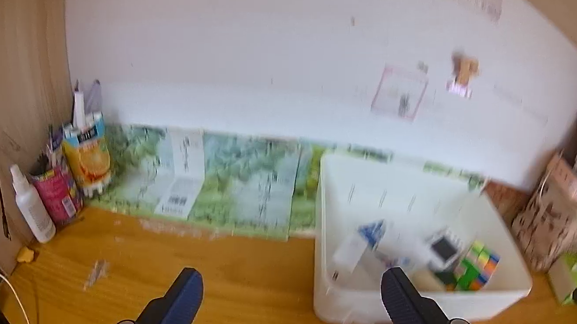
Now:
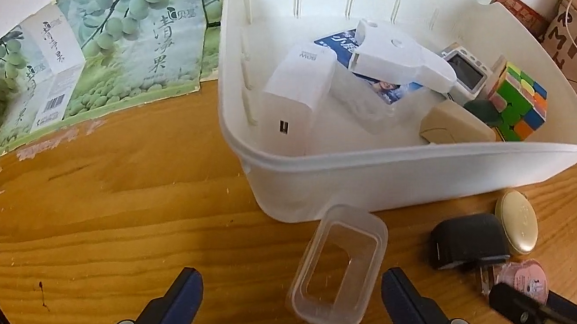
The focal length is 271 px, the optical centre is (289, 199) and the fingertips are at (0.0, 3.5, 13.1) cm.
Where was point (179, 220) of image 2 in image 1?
[269, 308]
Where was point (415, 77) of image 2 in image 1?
[407, 256]
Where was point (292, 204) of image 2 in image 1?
[333, 312]
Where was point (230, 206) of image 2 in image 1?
[298, 307]
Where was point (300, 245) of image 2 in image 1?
out of view
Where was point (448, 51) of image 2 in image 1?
[439, 234]
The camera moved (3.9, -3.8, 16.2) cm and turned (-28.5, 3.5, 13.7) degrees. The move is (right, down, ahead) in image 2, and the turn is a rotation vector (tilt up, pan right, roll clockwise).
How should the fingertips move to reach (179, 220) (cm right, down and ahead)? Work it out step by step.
In image 1: (269, 308)
Lens distortion: too large to triangulate
Estimated depth ≈ 16.1 cm
Right of the camera ≈ -6.9 cm
Down from the camera ≈ 1.3 cm
Offset = (right, down, depth) − fingertips = (-6.9, 1.3, 16.1) − (0.0, 3.5, 13.1) = (-6.9, -2.2, 3.0) cm
Between the fingers? no
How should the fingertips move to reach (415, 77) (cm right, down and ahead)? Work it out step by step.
In image 1: (407, 256)
Lens distortion: too large to triangulate
Estimated depth ≈ 16.3 cm
Right of the camera ≈ 9.0 cm
Down from the camera ≈ -8.7 cm
Offset = (right, down, depth) − fingertips = (9.0, -8.7, 16.3) − (0.0, 3.5, 13.1) = (9.0, -12.2, 3.2) cm
Between the fingers? no
